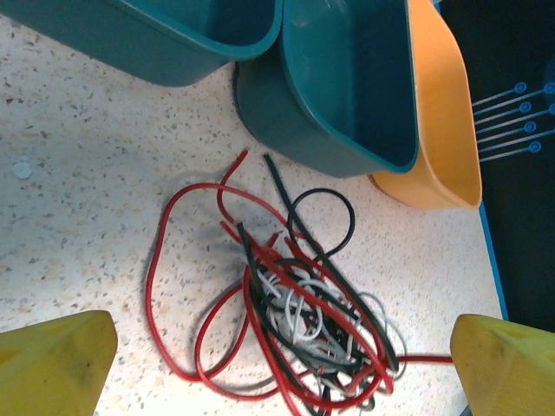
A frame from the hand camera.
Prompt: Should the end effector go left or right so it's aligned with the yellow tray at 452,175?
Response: right

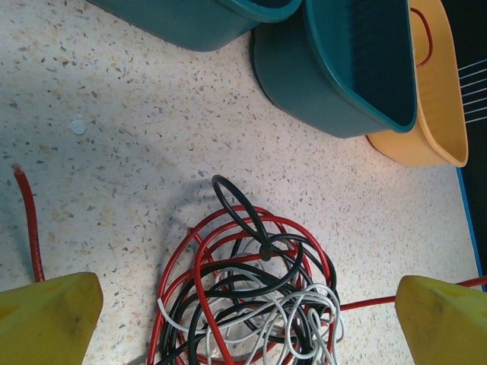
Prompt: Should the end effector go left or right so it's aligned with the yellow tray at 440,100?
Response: right

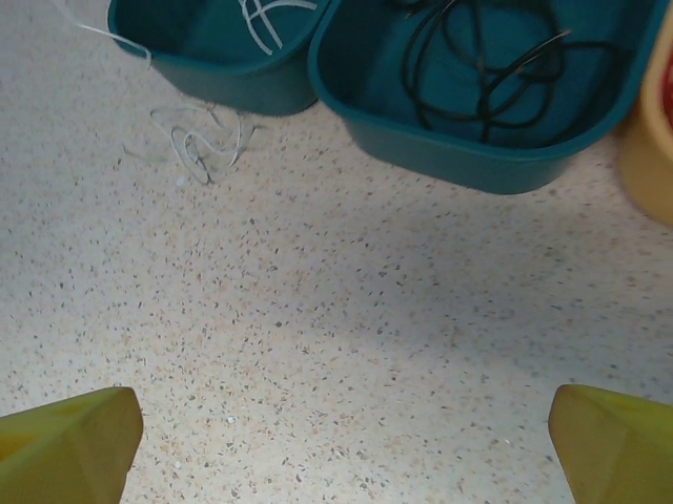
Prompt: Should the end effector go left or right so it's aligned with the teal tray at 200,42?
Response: left

